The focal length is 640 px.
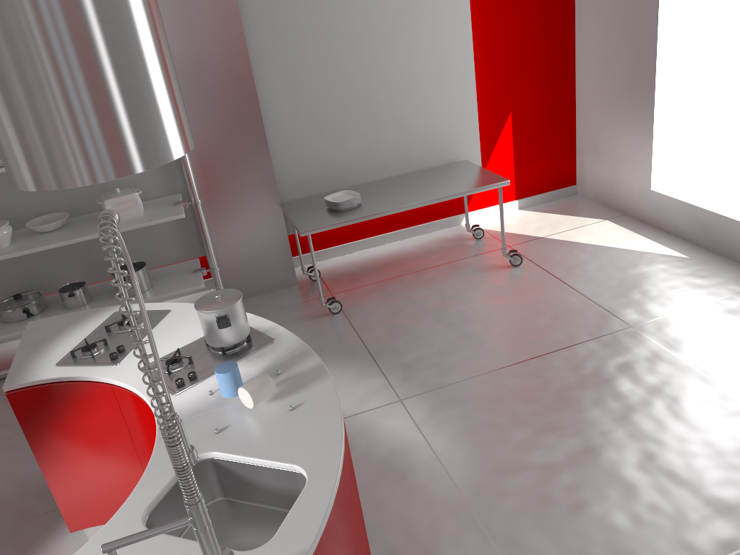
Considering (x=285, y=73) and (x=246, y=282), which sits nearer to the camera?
(x=285, y=73)

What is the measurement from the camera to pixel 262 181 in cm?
472

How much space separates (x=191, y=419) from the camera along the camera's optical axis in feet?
7.05

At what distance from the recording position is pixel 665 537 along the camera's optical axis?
8.20 ft

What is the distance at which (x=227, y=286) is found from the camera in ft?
16.2

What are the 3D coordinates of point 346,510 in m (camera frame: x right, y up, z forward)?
(-0.07, -0.68, 1.87)

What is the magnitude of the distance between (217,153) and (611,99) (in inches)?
125

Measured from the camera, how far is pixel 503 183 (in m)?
4.55

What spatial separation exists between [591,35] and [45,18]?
4544mm

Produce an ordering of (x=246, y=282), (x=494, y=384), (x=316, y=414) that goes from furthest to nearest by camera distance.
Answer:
(x=246, y=282), (x=494, y=384), (x=316, y=414)

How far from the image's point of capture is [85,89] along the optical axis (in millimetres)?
1959

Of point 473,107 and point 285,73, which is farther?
point 473,107

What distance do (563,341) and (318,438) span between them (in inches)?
90.2

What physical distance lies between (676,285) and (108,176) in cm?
362

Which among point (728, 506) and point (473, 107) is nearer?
point (728, 506)

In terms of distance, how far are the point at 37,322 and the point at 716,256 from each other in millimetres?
4298

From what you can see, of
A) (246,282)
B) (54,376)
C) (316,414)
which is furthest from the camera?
(246,282)

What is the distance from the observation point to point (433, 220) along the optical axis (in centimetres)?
569

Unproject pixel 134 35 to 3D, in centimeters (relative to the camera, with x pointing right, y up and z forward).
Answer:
(-74, 77, 202)

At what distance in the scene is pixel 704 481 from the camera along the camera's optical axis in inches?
107

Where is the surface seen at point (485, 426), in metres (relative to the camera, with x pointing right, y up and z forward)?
(0.58, -0.75, 3.24)

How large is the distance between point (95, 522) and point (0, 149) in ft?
5.54

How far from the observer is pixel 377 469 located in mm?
3074
